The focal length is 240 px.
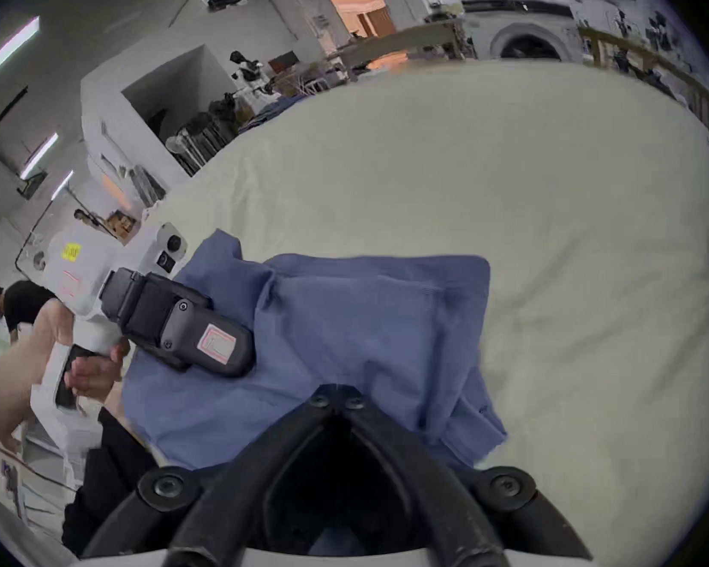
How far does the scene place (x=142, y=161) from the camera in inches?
100.33

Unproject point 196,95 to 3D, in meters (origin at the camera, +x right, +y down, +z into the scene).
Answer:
(-3.334, -4.112, 3.450)

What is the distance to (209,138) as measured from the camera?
359.1cm

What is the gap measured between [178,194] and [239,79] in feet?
10.704

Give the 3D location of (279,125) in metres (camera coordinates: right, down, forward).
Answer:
(-0.227, -0.497, 0.636)

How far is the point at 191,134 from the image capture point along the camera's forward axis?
3.058 m

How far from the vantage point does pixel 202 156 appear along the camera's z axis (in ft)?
11.171

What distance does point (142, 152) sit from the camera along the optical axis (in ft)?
8.014

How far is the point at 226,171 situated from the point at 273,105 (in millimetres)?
660

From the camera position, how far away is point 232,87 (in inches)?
128.74

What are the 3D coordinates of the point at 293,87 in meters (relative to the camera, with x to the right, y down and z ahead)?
(-1.021, -3.531, 3.358)

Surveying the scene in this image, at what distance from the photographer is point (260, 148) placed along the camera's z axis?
52.4 cm

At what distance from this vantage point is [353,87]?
66.9 centimetres

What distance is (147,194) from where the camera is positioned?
285.7 cm

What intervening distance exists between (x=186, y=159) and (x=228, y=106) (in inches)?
48.93

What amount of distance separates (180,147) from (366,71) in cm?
313.2
